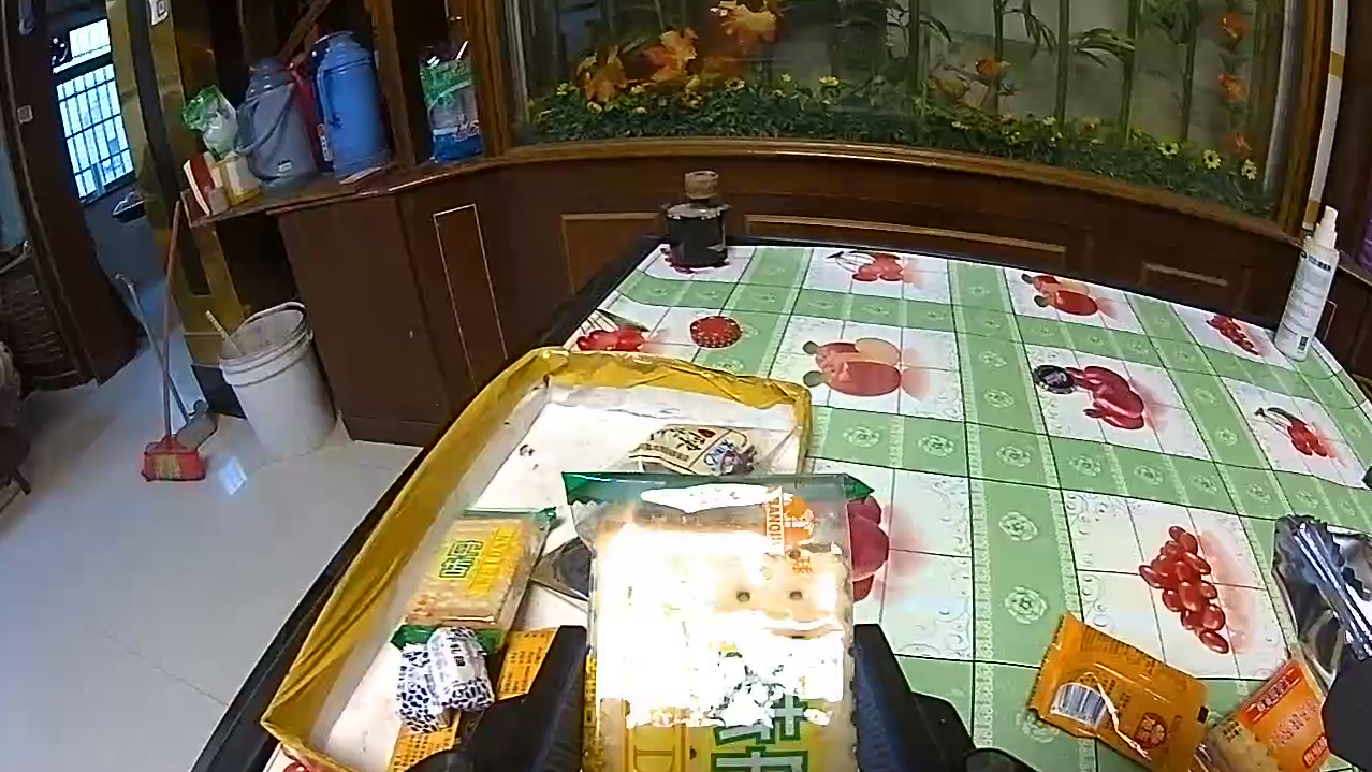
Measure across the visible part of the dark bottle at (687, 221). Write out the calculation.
Actual size ~ 6.9 cm
Endpoints: (663, 224), (731, 216)
Size in the image = sqrt((731 - 663)**2 + (224 - 216)**2) = 68 px
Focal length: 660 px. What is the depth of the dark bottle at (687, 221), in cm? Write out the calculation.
Distance = focal length * actual size / size in the image = 660 * 6.9 / 68 = 67.0 cm
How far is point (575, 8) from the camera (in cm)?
115.7
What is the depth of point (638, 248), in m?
0.695
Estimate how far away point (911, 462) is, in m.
0.398
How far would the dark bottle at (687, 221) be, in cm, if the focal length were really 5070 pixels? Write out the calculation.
Distance = focal length * actual size / size in the image = 5070 * 6.9 / 68 = 514.5 cm
